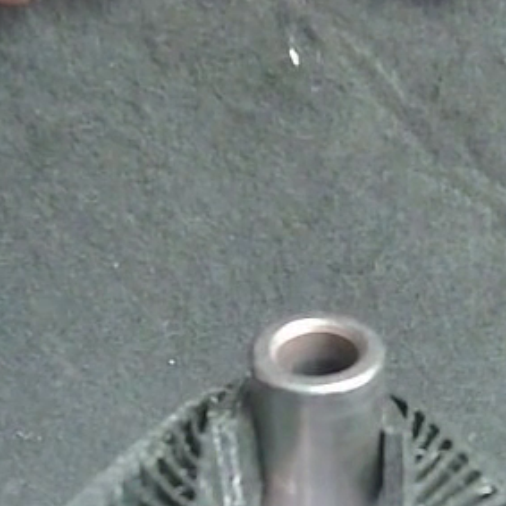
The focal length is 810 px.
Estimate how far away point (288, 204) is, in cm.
21.5
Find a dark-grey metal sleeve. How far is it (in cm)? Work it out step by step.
Location: (319, 463)
Opposite edges: (258, 446), (385, 446)
Span in the image = 385 − 258 = 127 px
Physical span ≈ 1.9 cm
Depth = focal length × physical span ÷ span in the image = 810 × 1.9 ÷ 127 = 12.1 cm
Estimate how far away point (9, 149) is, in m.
0.202
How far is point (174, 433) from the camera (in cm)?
11.3
